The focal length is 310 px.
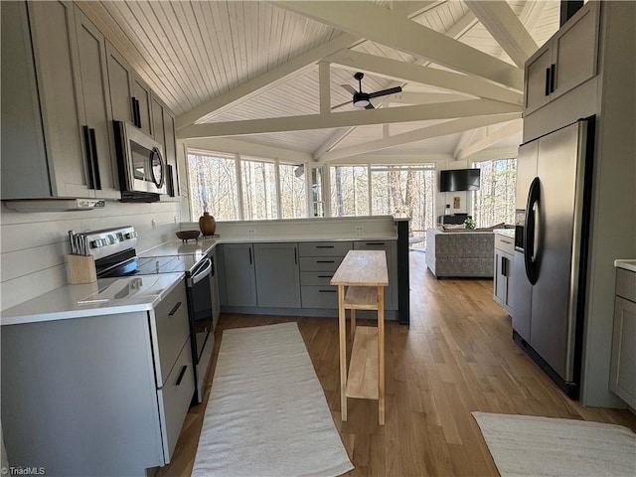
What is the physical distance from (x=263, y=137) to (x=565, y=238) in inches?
211

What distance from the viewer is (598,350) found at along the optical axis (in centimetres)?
188

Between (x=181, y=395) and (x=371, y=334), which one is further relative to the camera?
(x=371, y=334)

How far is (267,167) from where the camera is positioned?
21.8ft

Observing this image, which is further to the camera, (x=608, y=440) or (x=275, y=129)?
(x=275, y=129)

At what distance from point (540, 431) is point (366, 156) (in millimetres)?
7624

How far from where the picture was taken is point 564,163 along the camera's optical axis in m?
1.93

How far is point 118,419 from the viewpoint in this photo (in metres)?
1.38

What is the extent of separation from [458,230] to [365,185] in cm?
422

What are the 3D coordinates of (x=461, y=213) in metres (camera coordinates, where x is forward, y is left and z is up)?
(8.61, -3.98, 0.70)

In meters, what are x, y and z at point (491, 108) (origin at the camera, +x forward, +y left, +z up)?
(3.96, -2.21, 1.65)

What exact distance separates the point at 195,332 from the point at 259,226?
81.7 inches

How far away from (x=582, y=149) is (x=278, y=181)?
558 centimetres

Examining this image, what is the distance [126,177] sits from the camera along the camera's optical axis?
1.89 meters

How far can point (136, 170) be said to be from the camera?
2.04m

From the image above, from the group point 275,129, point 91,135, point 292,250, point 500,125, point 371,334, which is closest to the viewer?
point 91,135

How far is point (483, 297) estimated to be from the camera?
13.2 feet

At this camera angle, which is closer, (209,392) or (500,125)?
(209,392)

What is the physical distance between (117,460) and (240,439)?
1.92 feet

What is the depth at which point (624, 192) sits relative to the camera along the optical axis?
1.77m

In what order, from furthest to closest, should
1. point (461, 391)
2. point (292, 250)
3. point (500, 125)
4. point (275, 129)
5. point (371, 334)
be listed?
point (500, 125), point (275, 129), point (292, 250), point (371, 334), point (461, 391)

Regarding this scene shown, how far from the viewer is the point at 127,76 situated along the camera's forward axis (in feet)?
6.86

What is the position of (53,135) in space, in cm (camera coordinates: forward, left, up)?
(132, 112, 44)
